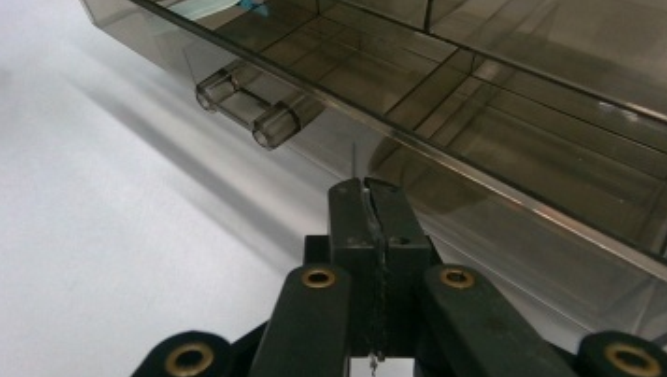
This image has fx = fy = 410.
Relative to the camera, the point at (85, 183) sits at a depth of 17cm.
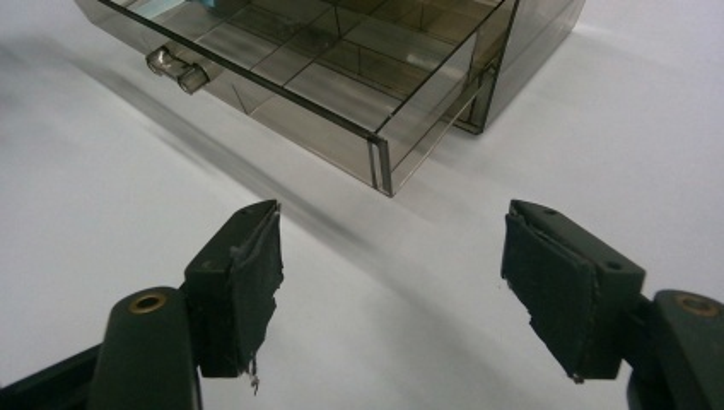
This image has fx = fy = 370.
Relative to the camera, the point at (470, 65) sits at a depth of 15cm.
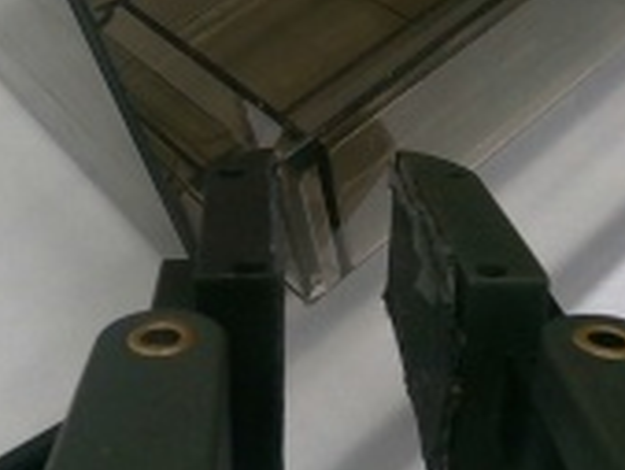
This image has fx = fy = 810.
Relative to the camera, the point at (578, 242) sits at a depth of 16cm.
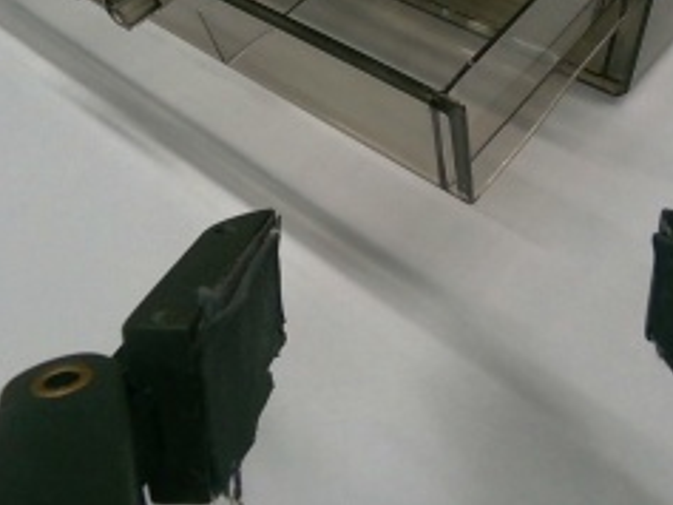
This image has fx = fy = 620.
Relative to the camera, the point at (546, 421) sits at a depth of 13cm.
